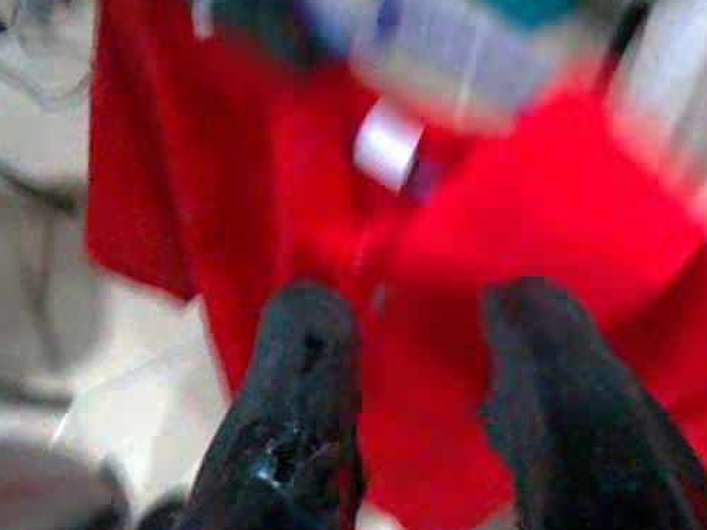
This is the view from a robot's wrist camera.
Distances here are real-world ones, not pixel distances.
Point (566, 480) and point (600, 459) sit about 0.004 metres from each other.
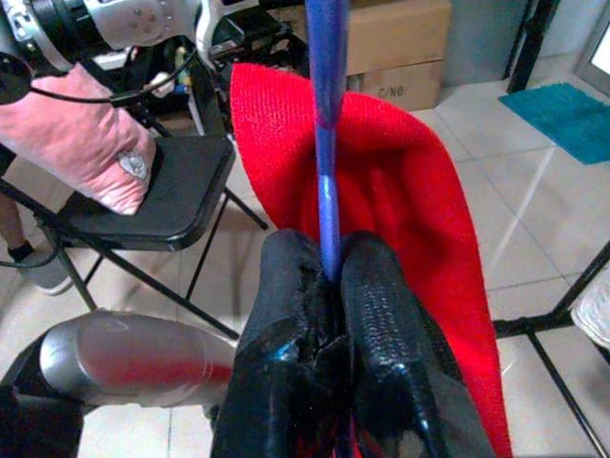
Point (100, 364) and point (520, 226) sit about 1.183 metres from each other.
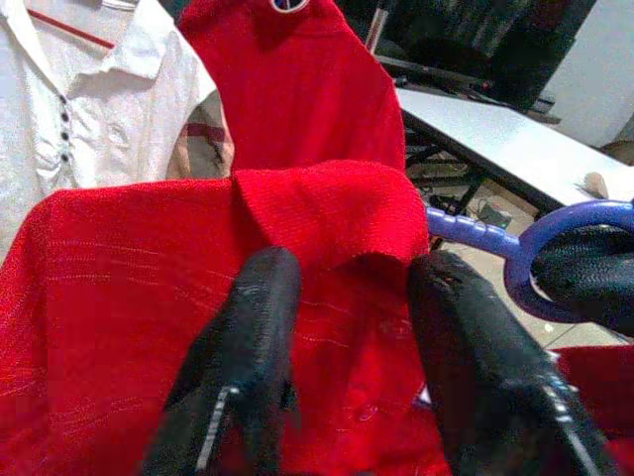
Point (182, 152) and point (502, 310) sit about 0.482 metres from each other.
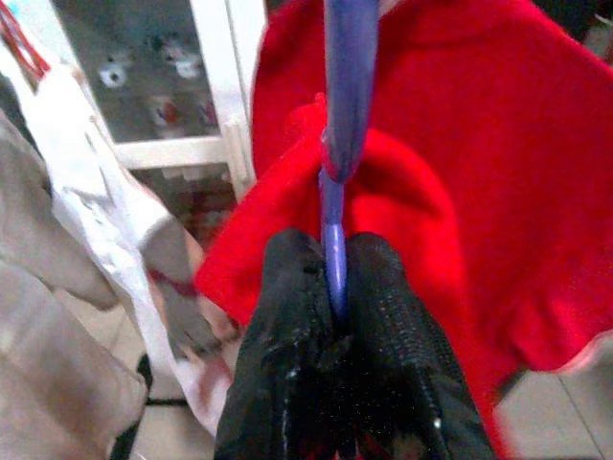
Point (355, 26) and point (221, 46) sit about 0.630 metres from each other.
